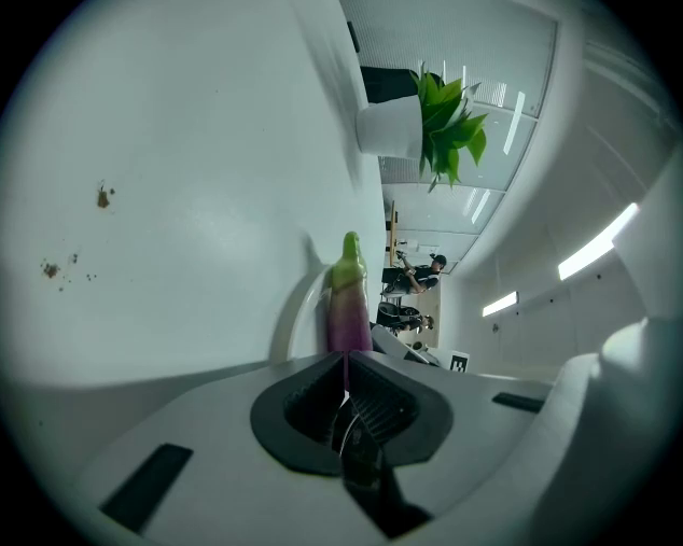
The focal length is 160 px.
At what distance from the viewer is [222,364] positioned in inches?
2.34

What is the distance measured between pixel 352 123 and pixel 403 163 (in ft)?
6.860

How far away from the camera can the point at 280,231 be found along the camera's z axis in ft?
0.307

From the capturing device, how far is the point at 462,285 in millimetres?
3740

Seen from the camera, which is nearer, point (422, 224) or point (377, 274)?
point (377, 274)

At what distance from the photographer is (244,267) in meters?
0.071

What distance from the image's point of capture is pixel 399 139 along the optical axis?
0.190 meters

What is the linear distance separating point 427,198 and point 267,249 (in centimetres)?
269.0

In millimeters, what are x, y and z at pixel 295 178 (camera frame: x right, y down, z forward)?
(-31, -65, 99)

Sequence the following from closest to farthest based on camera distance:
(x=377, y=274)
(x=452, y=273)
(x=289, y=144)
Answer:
(x=289, y=144) < (x=377, y=274) < (x=452, y=273)

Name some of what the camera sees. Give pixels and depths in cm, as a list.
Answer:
- eggplant (349, 306): 13.3 cm

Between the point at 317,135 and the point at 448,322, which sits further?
the point at 448,322

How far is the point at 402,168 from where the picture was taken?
71.79 inches

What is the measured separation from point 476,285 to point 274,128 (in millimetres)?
5012

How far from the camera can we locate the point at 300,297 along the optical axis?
0.393ft

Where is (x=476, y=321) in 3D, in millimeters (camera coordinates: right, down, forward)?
(3415, 1234, 3322)

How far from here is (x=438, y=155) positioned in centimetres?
19.2

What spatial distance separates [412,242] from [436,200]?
46.05 inches
